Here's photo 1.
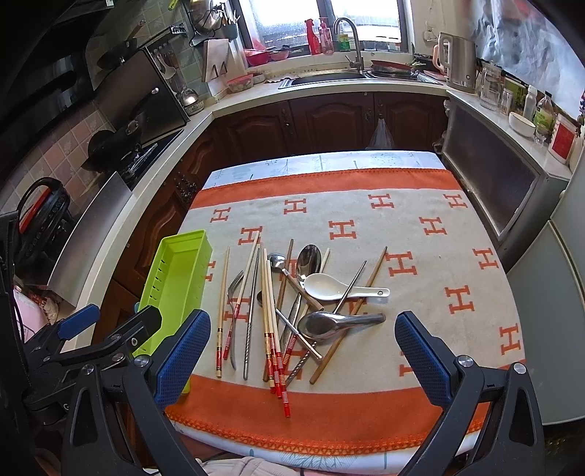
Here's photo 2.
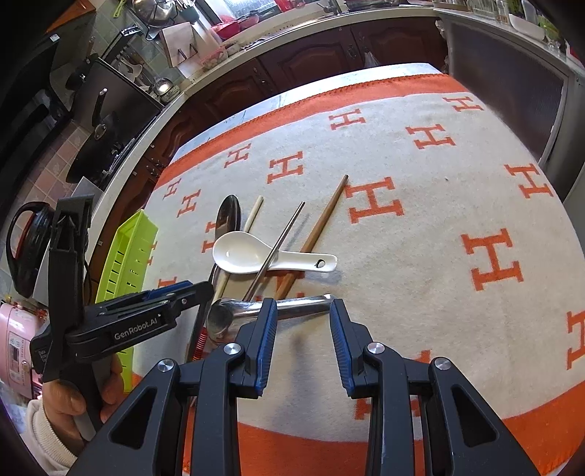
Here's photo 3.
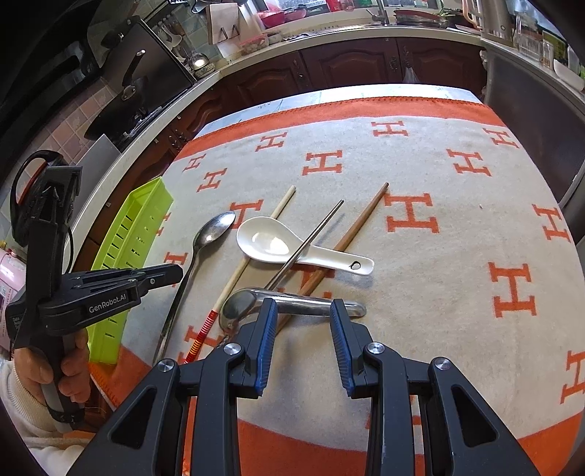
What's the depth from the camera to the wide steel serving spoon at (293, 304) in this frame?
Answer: 14.9 cm.
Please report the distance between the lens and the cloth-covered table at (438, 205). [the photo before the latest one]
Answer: 16.0 cm.
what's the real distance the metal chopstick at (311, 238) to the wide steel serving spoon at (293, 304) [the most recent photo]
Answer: 6.0 cm.
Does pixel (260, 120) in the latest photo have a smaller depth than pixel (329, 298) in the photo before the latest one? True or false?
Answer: False.
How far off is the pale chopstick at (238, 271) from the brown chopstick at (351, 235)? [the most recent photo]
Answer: 10.7 cm.
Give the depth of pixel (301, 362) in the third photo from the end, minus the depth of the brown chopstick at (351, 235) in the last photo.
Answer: 8.8 cm.
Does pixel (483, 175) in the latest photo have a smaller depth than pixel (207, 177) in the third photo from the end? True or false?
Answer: True.
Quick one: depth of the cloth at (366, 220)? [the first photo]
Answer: 40.5 cm.
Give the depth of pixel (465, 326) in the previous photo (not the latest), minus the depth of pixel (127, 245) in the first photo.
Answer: -31.3 cm.
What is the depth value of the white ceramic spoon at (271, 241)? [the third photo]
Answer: 19.7 cm.
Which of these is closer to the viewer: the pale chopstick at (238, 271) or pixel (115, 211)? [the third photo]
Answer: The pale chopstick at (238, 271).
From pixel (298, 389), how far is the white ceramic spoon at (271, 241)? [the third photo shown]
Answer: 12.3 cm.
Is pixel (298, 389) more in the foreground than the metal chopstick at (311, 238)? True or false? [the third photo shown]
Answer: True.
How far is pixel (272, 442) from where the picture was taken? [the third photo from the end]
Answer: 20.8 cm.
